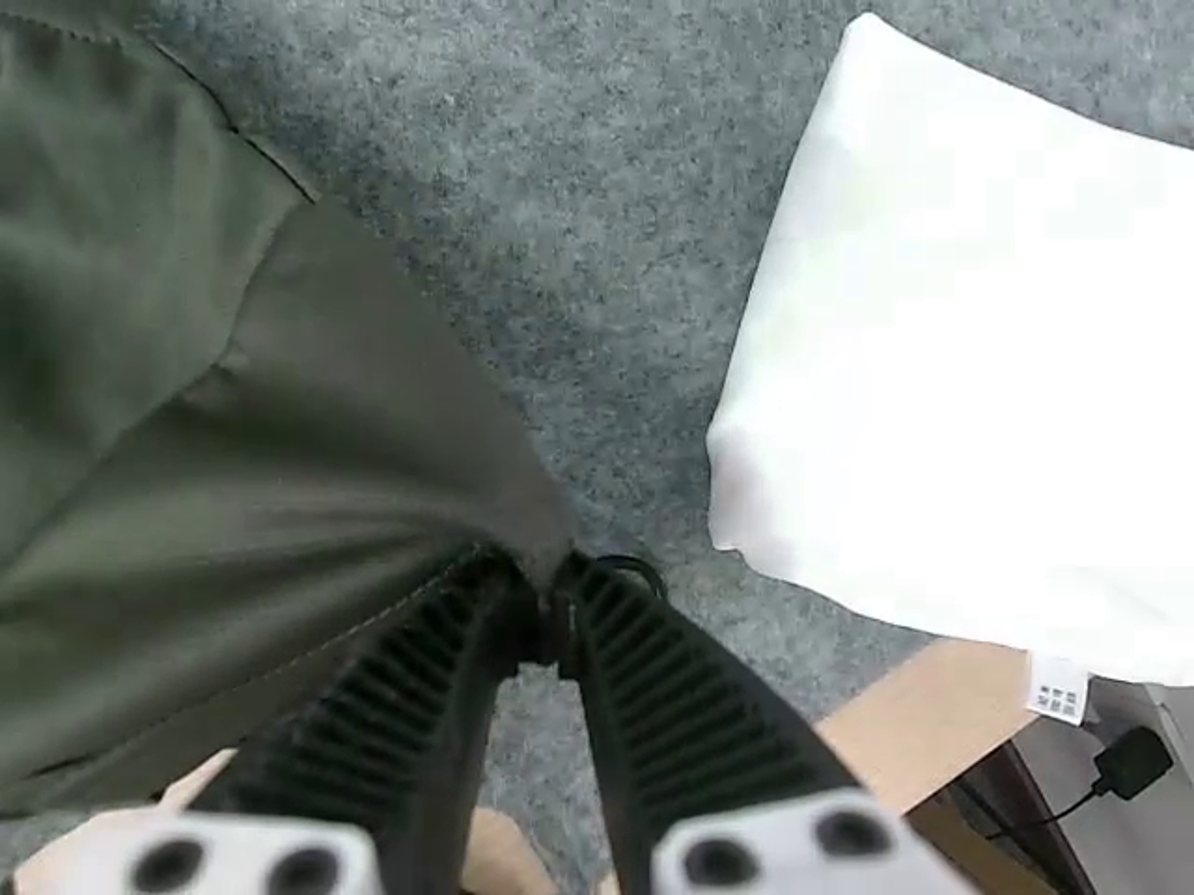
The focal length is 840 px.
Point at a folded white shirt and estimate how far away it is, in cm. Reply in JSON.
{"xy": [971, 336], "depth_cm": 23.1}
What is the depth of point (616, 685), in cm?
10.0
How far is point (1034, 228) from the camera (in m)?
0.231
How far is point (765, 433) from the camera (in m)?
0.228
